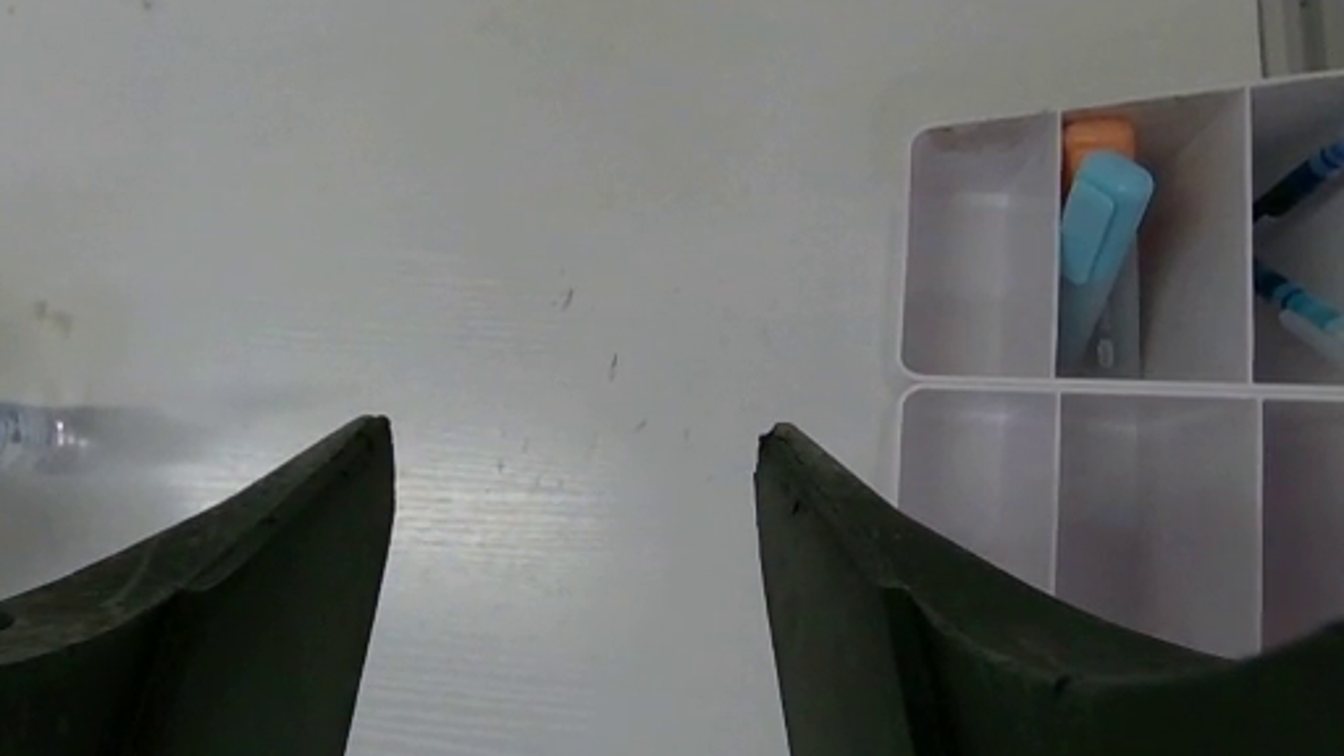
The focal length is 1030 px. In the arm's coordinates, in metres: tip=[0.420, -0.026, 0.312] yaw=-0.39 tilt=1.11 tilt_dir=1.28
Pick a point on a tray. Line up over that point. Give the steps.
Tray: pixel (1074, 387)
Where the gripper would land: (729, 515)
Error right in the picture ~ 0.117 m
Error up in the picture ~ 0.036 m
Picture right, in the arm's axes = (cos(yaw), sin(yaw)) = (cos(-0.39), sin(-0.39)) = (0.925, -0.380)
Picture up, in the arm's axes = (-sin(yaw), cos(yaw)) = (0.380, 0.925)
Move = error right * picture right + error up * picture up = 0.117 * (0.925, -0.380) + 0.036 * (0.380, 0.925) = (0.122, -0.011) m
Target = tip + move = (0.420, -0.026) + (0.122, -0.011) = (0.542, -0.037) m
Distance to move = sqrt(0.122**2 + (-0.011)**2) = 0.122 m
Lined up to begin with (within 0.02 m)? 0.122 >= 0.02, so no
